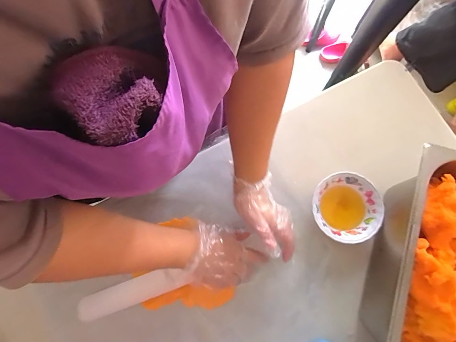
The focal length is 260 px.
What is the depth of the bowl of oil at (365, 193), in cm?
47.2
